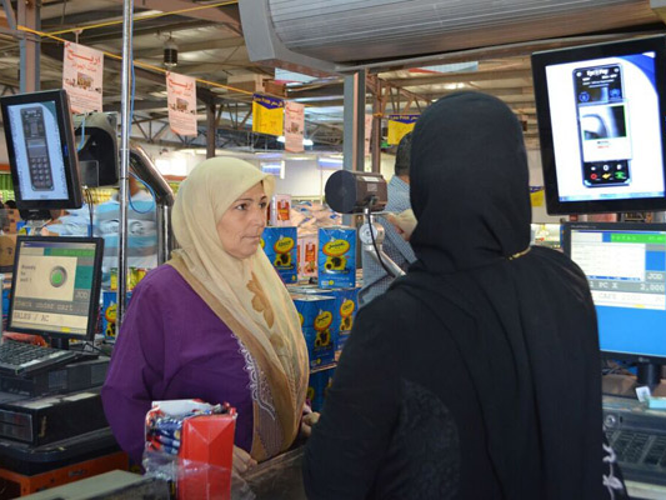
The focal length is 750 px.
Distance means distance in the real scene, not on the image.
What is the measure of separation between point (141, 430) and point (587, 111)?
1503 mm

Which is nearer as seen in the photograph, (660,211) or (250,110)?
(660,211)

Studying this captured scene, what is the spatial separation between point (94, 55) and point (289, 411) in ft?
16.0

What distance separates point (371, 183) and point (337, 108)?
13518mm

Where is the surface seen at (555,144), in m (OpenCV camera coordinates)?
(0.65, -0.31, 2.18)

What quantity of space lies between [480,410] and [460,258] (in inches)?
8.8

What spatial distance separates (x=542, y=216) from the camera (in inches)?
223

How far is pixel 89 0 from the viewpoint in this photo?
829 cm

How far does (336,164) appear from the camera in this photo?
1969 cm

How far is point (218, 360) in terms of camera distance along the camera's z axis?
2102 mm

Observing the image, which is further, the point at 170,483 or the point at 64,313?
the point at 64,313

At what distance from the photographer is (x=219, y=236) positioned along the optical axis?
7.35 ft

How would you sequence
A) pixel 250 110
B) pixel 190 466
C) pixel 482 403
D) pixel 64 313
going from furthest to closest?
1. pixel 250 110
2. pixel 64 313
3. pixel 190 466
4. pixel 482 403

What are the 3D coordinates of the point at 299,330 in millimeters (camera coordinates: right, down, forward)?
(-110, 264, 2473)

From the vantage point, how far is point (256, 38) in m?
2.70

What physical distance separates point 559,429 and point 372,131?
5.57 m

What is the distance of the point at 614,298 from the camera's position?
2.15 m

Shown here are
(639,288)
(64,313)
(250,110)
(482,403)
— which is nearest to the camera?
(482,403)

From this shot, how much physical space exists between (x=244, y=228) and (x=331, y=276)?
137 cm

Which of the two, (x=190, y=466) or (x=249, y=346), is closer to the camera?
(x=190, y=466)

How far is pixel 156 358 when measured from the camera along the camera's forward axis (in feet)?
6.77

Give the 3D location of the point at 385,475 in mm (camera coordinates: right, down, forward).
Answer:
(81, 346, 1157)

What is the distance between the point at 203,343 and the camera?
2.09 metres
